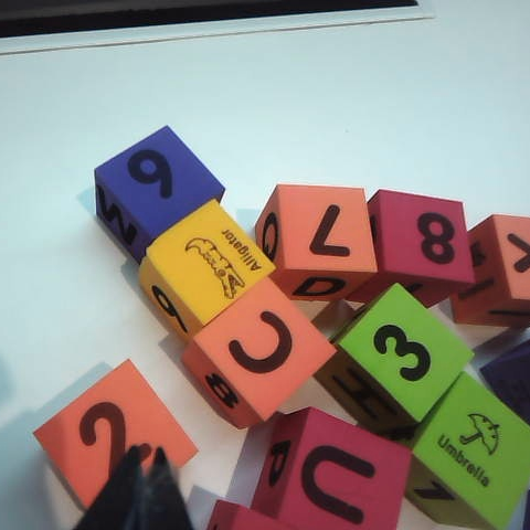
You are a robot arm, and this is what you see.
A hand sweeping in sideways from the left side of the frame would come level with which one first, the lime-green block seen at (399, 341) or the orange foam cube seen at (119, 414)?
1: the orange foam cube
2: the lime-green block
1
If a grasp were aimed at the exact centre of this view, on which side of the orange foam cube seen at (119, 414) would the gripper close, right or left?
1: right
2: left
1
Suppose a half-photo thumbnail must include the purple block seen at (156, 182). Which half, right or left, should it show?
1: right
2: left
2
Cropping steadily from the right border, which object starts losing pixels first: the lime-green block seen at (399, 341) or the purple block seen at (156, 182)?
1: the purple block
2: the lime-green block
2
